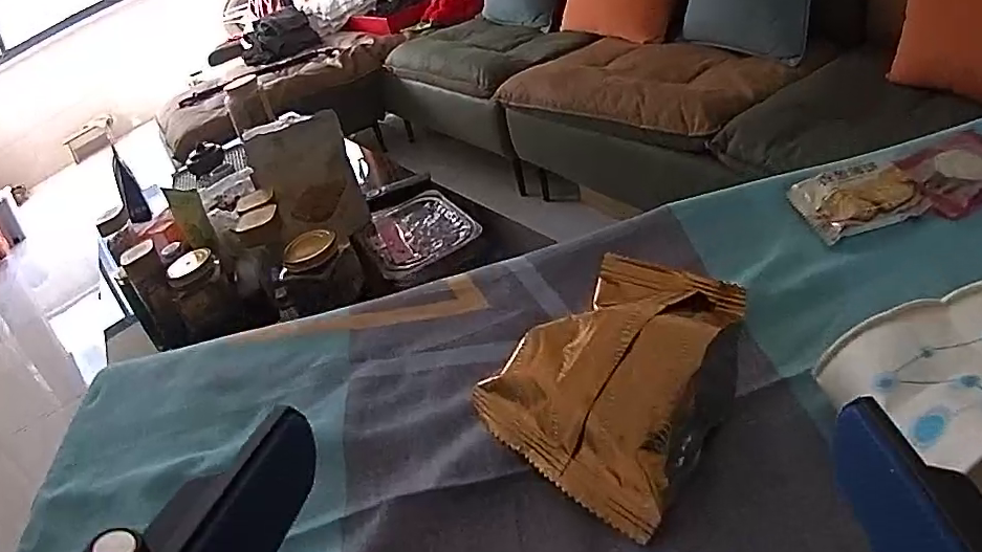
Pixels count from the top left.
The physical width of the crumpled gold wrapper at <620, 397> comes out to 6.6 centimetres.
